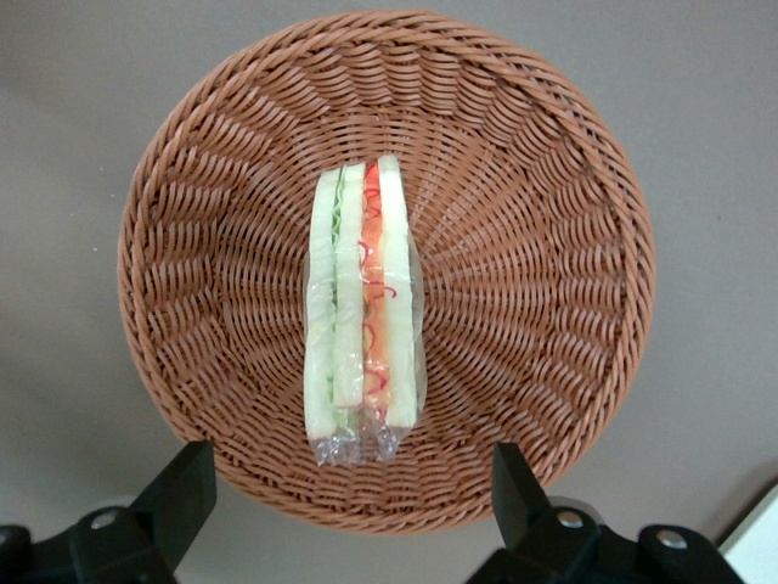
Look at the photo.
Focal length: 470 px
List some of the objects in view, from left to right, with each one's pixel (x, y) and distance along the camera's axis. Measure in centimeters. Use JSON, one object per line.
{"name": "wrapped sandwich", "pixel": [365, 381], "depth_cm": 19.5}
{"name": "brown wicker basket", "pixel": [533, 230], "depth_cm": 28.4}

